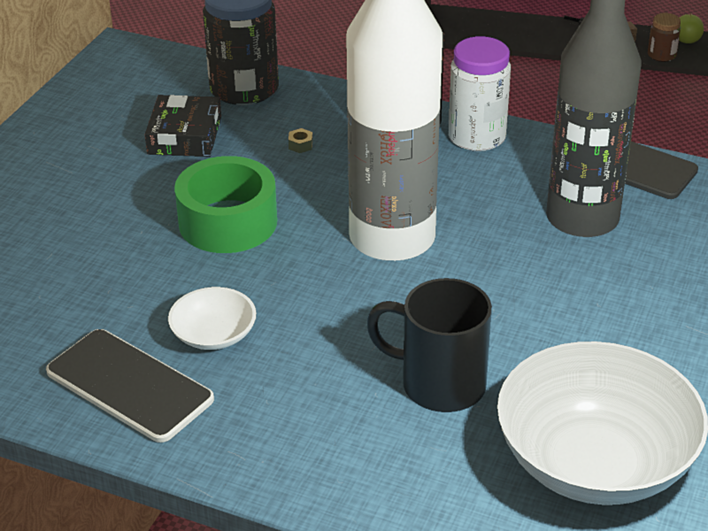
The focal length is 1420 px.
How far away from the viewer does the jar at 479,94 sit, in cm?
Approximately 151 centimeters.

depth from camera for the spot at 232,80
I need it in cm.
161 centimeters from the camera.

Estimate how far from the lens the nut at 300,141 is. I need it in cm.
Somewhere near 156 centimeters.

